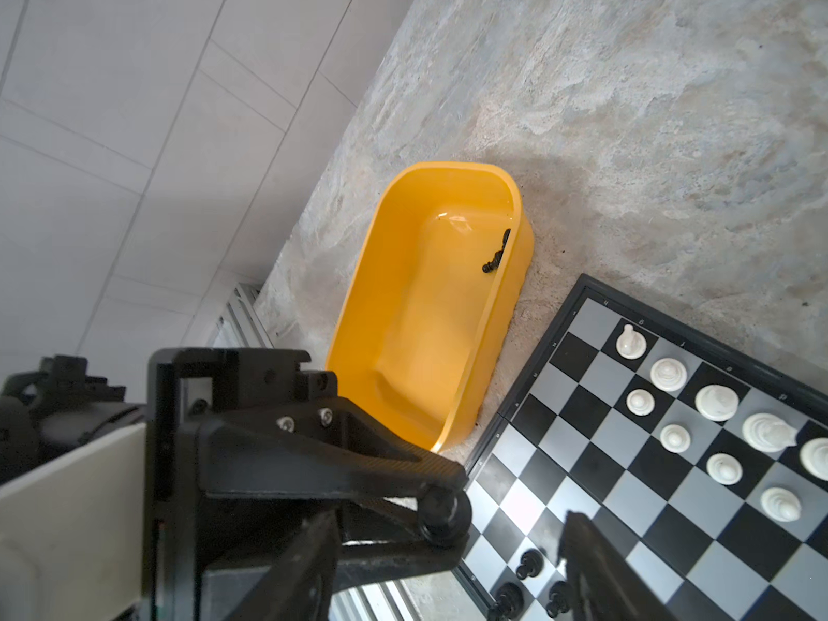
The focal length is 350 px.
Input: Please find the distance between the yellow tray located at x=453, y=169 and the gripper's fingertips. Use centimetres.
Output: 28.8 cm
